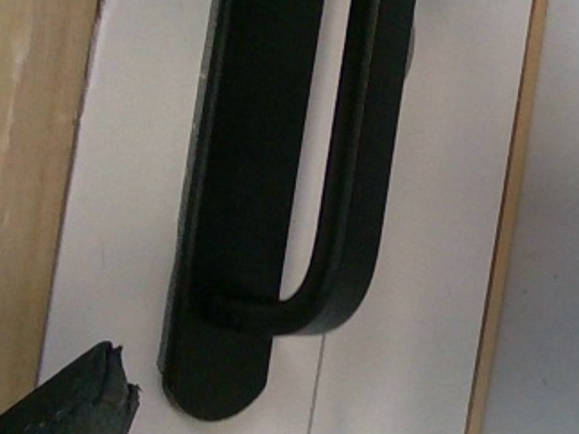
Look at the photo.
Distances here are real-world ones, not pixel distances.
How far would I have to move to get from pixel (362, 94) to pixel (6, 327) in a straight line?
approx 2.8 inches
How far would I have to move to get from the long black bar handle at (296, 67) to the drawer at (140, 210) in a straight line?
approx 1.8 inches
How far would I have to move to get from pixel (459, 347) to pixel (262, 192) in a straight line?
approx 5.3 inches
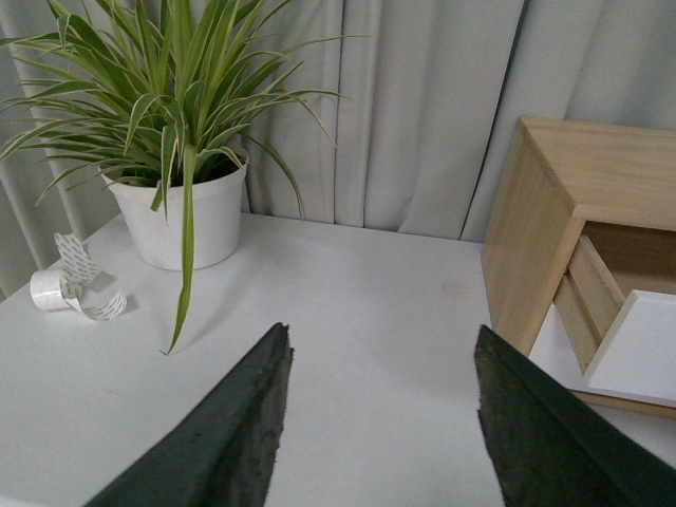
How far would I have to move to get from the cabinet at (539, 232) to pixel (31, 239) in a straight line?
approx 28.3 inches
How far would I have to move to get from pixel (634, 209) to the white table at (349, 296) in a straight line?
approx 13.0 inches
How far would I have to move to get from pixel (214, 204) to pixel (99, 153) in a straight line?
approx 5.5 inches
